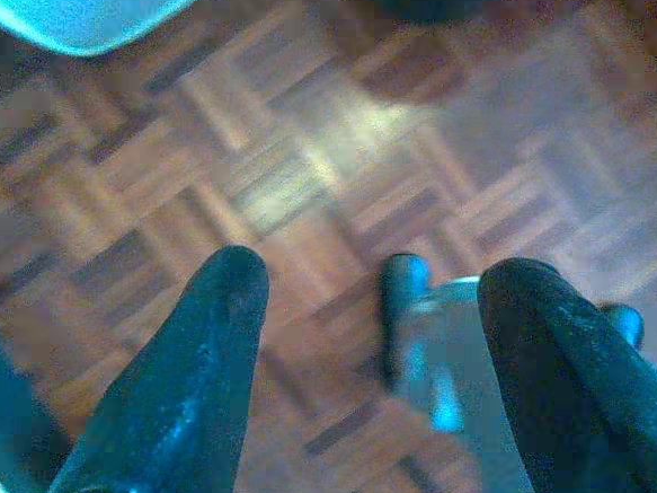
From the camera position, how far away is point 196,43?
25.18 inches

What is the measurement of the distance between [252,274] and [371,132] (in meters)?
0.58

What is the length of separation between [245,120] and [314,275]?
0.24 m

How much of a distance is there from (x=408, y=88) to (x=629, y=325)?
45.0cm

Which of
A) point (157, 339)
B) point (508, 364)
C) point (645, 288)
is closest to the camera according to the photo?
point (157, 339)

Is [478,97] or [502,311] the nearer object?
[502,311]

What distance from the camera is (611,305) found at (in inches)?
25.06

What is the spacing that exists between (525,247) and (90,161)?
0.63 metres

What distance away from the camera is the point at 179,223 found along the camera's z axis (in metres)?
0.65

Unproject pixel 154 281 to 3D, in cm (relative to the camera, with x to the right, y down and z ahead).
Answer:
(-24.7, 5.0, 65.1)

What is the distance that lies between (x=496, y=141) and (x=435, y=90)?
0.11 m

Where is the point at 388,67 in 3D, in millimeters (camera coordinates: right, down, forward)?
(83, -250, 635)

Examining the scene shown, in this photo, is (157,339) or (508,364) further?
(508,364)

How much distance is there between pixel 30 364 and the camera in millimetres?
660

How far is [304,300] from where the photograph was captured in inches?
25.46

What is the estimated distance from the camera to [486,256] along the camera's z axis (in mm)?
640

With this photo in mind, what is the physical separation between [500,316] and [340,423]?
60.4 cm

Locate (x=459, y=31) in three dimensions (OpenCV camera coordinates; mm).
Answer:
(182, -301, 633)

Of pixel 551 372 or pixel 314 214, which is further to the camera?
pixel 314 214

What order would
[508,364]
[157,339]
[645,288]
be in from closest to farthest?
[157,339]
[508,364]
[645,288]

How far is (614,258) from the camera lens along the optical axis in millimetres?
634

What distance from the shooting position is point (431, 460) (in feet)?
2.10

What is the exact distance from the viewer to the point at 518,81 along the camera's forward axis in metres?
0.63
